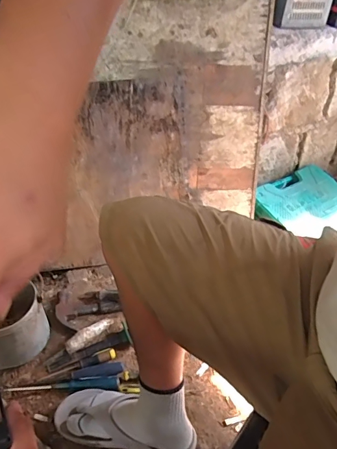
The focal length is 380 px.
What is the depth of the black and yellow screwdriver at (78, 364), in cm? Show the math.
Edges: (41, 377), (116, 354)
True size across the view: about 17.5 cm
Apparent size = sqrt((116 - 41)^2 + (377 - 354)^2) = 78 px
Distance = focal length * true size / apparent size = 380 * 17.5 / 78 = 85.3 cm
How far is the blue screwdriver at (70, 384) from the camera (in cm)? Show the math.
Edges: (6, 388), (120, 386)
True size across the view: about 24.5 cm
Apparent size = sqrt((120 - 6)^2 + (388 - 386)^2) = 114 px
Distance = focal length * true size / apparent size = 380 * 24.5 / 114 = 81.7 cm
